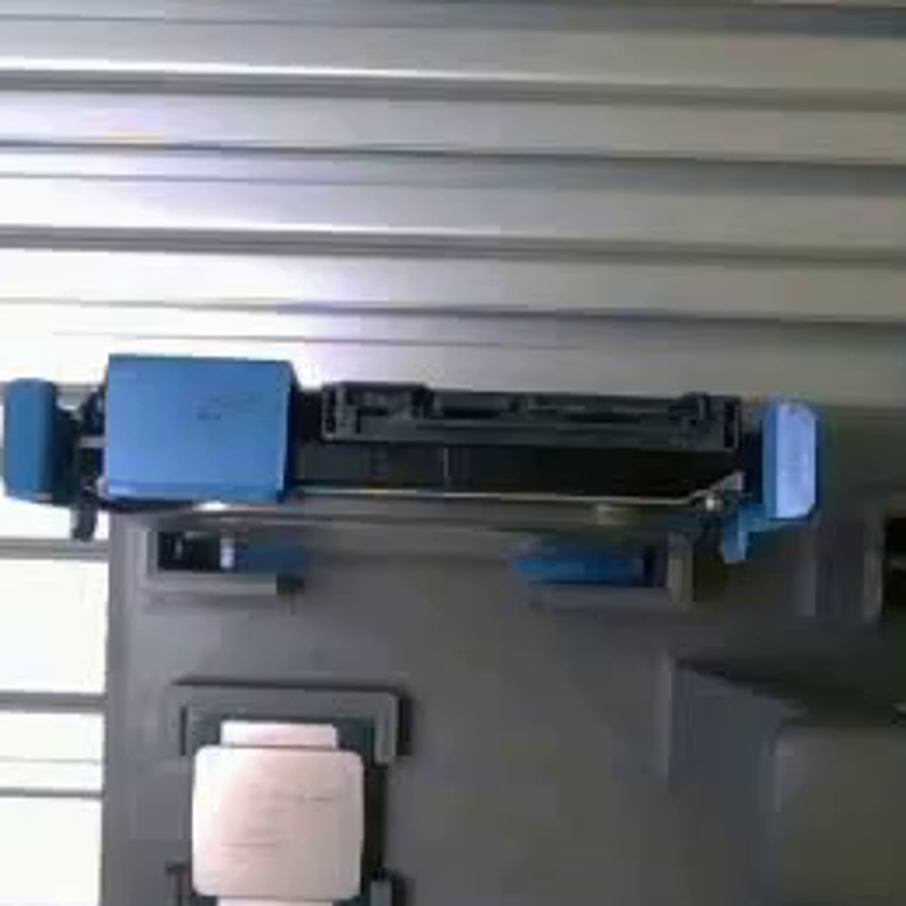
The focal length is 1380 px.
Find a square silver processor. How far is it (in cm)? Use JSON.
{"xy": [274, 809], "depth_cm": 33.7}
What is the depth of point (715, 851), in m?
0.349
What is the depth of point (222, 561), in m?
0.317
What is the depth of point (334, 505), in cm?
20.3
